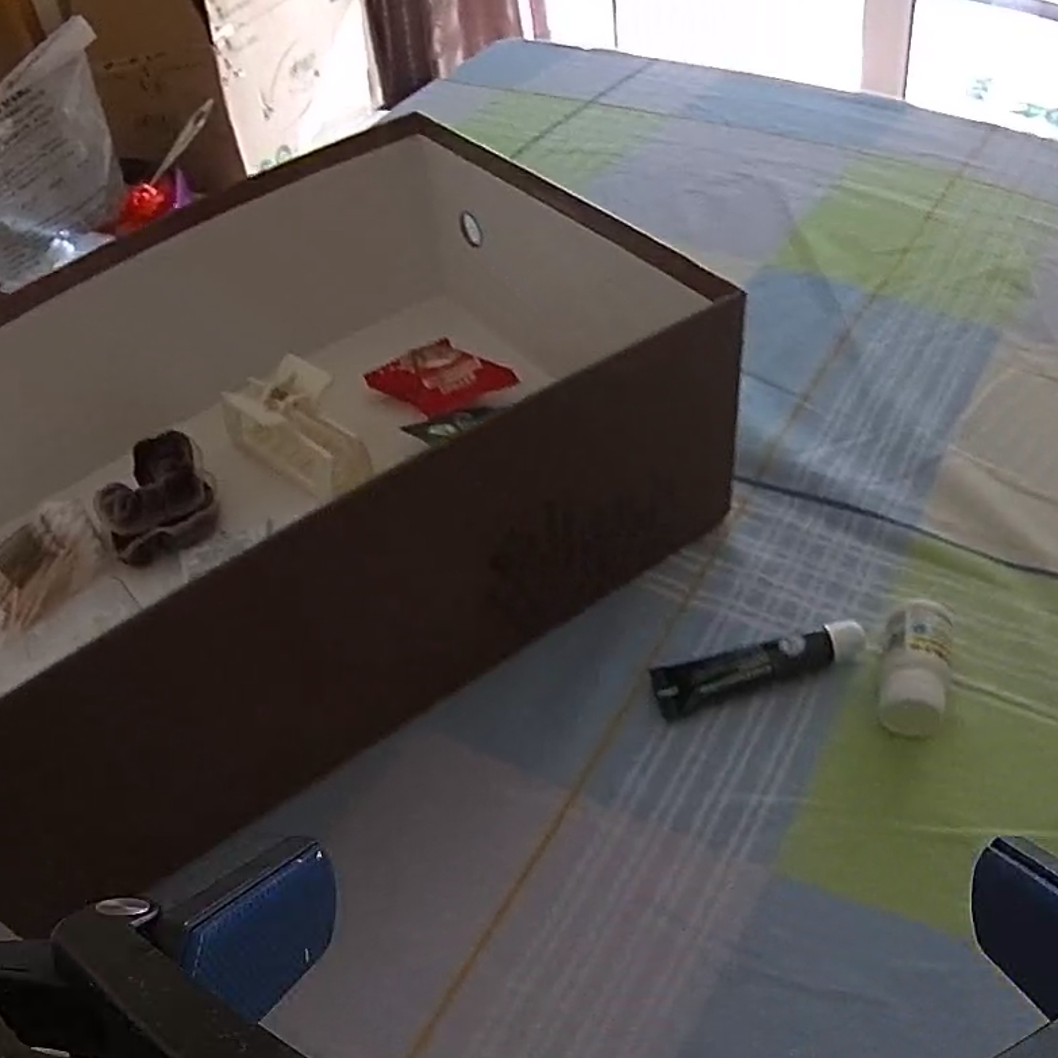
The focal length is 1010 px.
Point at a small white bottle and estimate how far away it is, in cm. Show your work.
Position in the image: (920, 627)
Opposite edges: (911, 737), (920, 601)
Size in pixels = √((920 - 911)² + (737 - 601)²) = 136 px
Actual size ≈ 5.2 cm
Distance = focal length · actual size / size in pixels = 1010 · 5.2 / 136 = 38.6 cm
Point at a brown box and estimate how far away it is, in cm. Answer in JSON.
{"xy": [57, 768], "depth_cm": 27.1}
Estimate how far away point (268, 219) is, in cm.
46.1
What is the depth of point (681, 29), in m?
1.88
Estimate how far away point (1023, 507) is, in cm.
45.0
